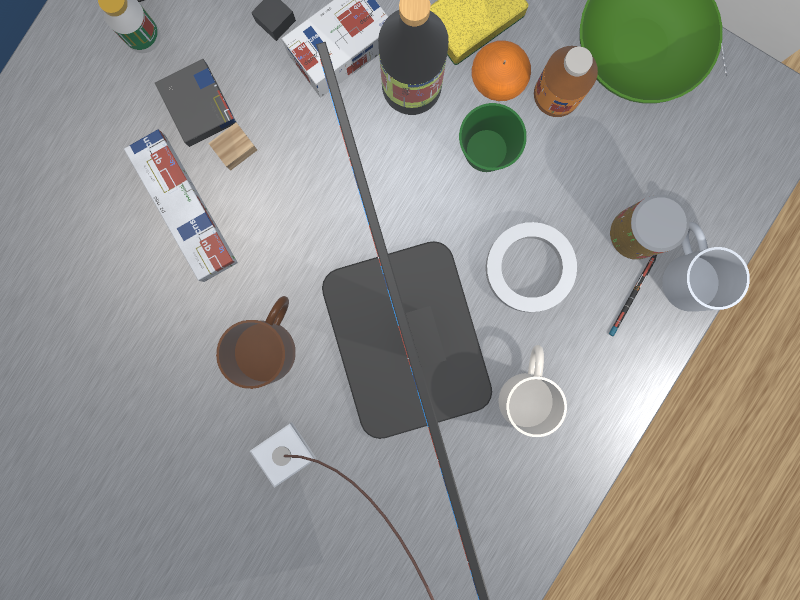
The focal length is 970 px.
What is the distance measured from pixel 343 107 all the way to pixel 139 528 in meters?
0.679

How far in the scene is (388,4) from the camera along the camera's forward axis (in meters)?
1.234

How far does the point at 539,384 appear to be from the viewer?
3.980 ft

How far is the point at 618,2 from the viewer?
1219 mm

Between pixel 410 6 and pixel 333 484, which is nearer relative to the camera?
pixel 410 6

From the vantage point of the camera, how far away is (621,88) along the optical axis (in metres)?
1.210

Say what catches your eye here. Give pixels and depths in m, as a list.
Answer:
- box (180, 206): 1.187 m

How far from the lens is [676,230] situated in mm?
1101

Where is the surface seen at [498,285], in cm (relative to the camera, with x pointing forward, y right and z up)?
(119.7, 12.2, 1.8)

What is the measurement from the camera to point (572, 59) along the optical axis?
1077 mm

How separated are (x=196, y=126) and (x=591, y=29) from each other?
1.661ft

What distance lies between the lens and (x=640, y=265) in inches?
48.10

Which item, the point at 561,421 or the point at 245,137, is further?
the point at 245,137

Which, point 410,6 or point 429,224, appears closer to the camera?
point 410,6

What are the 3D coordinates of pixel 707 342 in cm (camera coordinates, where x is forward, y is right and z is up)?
(213.3, 67.6, -9.3)

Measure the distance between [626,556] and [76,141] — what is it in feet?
4.851

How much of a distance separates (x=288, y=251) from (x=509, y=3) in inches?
16.16

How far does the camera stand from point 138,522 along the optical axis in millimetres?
1213
